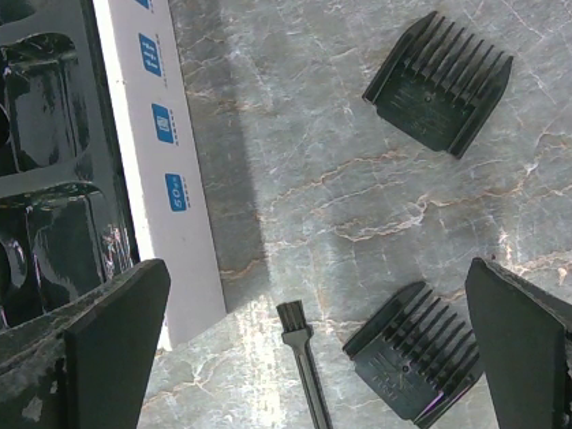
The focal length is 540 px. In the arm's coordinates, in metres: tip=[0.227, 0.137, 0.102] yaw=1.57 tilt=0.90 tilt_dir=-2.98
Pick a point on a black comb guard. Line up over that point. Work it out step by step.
Black comb guard: at (440, 84)
Where the gripper would land: (361, 247)
Gap right in the picture ≈ 0.035 m
Gap up in the picture ≈ 0.069 m
Picture right, in the arm's axes = (cos(yaw), sin(yaw)) = (cos(1.57), sin(1.57)) = (0.001, 1.000)
Picture up, in the arm's axes = (-sin(yaw), cos(yaw)) = (-1.000, 0.001)
Move = gap right × picture right + gap up × picture up = 0.035 × (0.001, 1.000) + 0.069 × (-1.000, 0.001) = (-0.069, 0.035) m
New position = tip + move = (0.227, 0.137) + (-0.069, 0.035) = (0.158, 0.172) m
Distance to move = √((-0.069)² + 0.035²) = 0.077 m
Lined up already (within 0.02 m)? 0.077 ≥ 0.02, so no
